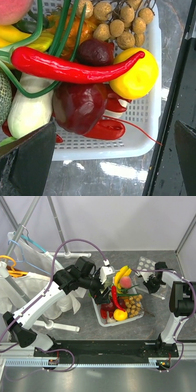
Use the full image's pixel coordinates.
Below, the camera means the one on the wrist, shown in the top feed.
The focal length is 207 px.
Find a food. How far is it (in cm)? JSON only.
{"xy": [79, 108], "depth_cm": 26.8}
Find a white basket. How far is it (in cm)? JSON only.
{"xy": [151, 121], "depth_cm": 32.4}
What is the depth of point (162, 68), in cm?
44.0
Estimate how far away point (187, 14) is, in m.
0.456
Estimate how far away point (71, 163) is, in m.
0.401
